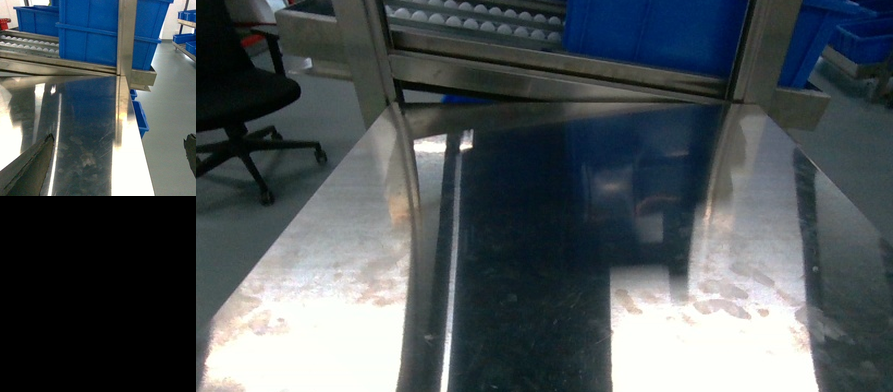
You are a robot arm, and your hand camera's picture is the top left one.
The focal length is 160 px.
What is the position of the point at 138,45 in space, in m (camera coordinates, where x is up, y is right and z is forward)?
(0.241, 0.187, 0.750)

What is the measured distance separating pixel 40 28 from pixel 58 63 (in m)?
0.573

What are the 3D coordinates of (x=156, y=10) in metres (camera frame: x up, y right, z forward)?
(0.362, 0.245, 0.674)

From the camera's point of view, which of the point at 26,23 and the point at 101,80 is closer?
the point at 101,80

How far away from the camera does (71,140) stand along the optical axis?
38.7 centimetres

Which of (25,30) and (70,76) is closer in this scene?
(70,76)

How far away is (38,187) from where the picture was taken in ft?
0.283

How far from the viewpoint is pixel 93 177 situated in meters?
0.299

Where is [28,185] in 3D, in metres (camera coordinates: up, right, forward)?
(-0.042, -0.033, 0.077)

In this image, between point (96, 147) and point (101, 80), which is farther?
point (101, 80)

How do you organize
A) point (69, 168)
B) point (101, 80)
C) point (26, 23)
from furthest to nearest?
point (26, 23) > point (101, 80) > point (69, 168)

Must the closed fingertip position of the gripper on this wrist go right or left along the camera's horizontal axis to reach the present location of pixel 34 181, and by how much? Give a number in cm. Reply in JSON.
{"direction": "left", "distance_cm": 4.4}

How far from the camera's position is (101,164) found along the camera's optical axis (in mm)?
326

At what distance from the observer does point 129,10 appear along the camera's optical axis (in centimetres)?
60.4

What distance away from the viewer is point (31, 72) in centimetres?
78.7

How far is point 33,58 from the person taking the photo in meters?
0.793

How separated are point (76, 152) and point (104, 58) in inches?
21.64

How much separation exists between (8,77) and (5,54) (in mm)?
113

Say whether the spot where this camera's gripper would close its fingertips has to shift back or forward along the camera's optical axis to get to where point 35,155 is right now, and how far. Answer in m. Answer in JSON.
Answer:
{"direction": "back", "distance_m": 0.019}

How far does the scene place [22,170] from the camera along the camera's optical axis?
0.073 meters

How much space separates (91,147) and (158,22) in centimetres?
60.9

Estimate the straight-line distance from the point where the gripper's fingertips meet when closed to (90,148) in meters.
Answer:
0.280

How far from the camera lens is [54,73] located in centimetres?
78.5

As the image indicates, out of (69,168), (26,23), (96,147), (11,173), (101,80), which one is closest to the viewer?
(11,173)

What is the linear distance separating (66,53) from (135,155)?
2.047ft

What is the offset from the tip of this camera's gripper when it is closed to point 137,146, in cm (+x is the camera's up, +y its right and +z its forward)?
(-8.5, 7.6, 26.5)

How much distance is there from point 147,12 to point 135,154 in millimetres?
598
